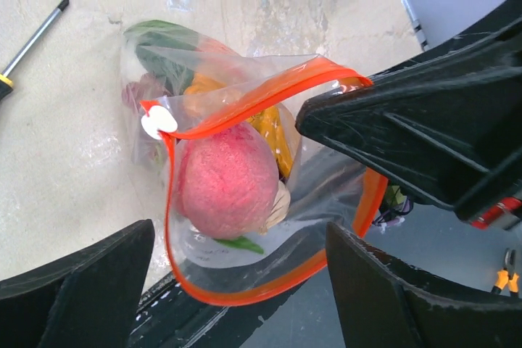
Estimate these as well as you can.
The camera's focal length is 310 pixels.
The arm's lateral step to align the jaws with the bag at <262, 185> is 0.011 meters to the right.
